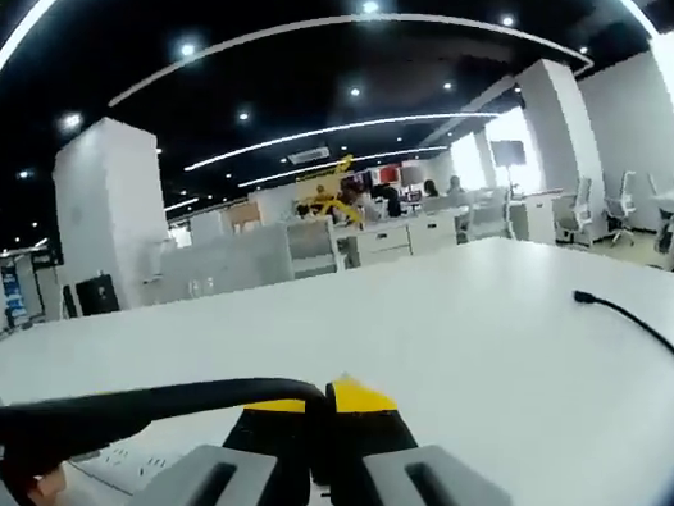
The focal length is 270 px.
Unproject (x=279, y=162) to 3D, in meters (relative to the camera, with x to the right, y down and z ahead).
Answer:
(-1.104, -1.791, 5.044)

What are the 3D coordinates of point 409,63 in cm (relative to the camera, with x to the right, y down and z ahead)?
(106.3, -264.4, 303.1)

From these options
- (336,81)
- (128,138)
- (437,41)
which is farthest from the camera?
(336,81)

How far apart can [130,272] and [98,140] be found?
57.15 inches

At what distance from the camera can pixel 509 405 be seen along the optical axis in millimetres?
138

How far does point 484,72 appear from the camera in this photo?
3.188m

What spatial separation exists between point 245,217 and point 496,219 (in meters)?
2.424

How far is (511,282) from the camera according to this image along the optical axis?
35.7cm

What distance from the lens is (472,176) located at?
17.665 feet

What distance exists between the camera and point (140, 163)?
244.5 centimetres

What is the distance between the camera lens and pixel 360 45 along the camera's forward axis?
253.3cm

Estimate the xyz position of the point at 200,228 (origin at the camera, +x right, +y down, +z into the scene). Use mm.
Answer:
(-1113, -199, 2018)

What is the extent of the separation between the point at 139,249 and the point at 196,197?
9.582ft

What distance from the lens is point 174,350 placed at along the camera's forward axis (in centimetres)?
34.9

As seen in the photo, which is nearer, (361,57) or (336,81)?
(361,57)

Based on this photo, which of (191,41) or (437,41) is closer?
(191,41)

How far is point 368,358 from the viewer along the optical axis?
26.1 cm

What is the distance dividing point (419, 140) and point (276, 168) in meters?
3.103

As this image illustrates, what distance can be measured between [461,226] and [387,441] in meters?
2.434

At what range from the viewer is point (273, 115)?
3.990m

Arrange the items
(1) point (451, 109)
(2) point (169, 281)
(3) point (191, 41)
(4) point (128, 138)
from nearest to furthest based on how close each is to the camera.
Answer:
(2) point (169, 281) < (3) point (191, 41) < (4) point (128, 138) < (1) point (451, 109)

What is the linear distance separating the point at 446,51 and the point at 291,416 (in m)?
4.085

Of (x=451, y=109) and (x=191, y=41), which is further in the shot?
(x=451, y=109)
